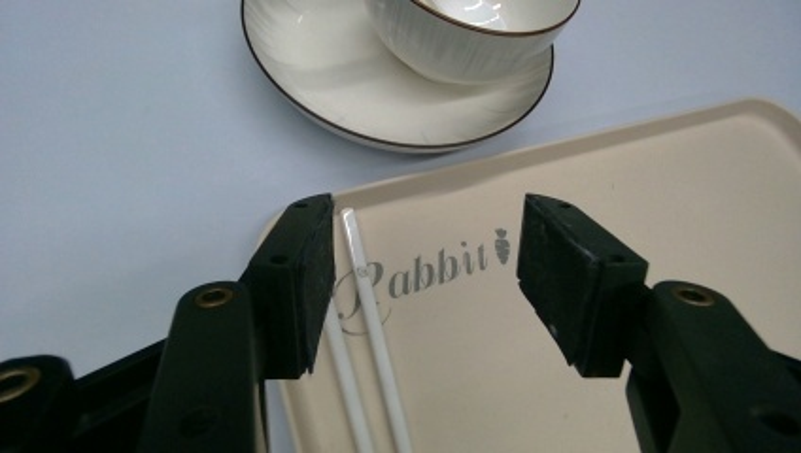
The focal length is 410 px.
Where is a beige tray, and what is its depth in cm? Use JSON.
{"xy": [684, 180], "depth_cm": 26.2}
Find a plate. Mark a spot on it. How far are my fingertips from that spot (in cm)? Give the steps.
Where the fingertips would meet: pixel (437, 233), depth ≈ 11.2 cm
Plate: pixel (329, 65), depth ≈ 24.3 cm
Ahead = object depth − fingertip depth = 24.3 − 11.2 = 13.1 cm
Right of the fingertips ≈ -5.2 cm
Down from the fingertips ≈ -9.8 cm
Total distance = √(ahead² + right² + down²) = √(13.1² + (-5.2)² + (-9.8)²) = 17.2 cm
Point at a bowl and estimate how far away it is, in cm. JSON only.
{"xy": [469, 42], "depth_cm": 18.7}
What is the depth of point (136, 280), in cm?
18.1
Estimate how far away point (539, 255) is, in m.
0.100
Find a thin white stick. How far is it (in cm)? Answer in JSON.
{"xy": [348, 216], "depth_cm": 20.6}
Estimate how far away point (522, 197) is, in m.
0.233
